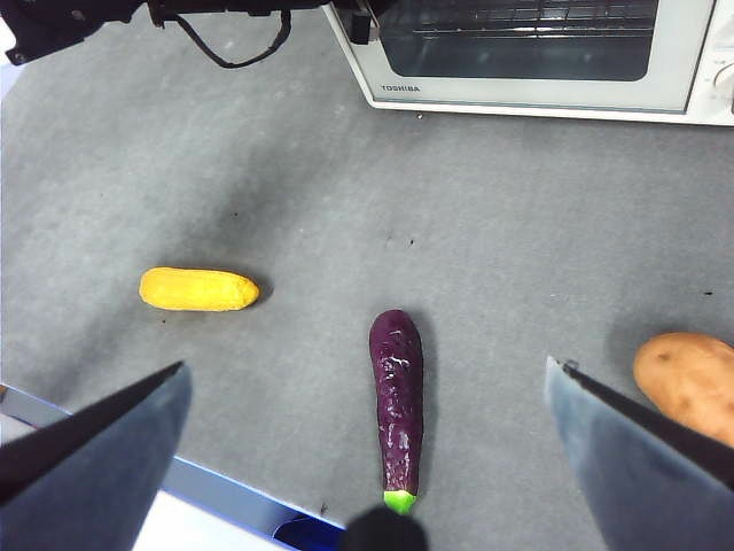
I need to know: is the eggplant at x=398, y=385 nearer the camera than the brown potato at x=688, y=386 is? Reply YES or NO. NO
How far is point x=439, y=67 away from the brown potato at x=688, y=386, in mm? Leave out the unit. 335
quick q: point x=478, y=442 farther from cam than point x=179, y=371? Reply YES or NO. YES
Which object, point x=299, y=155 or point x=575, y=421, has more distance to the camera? point x=299, y=155
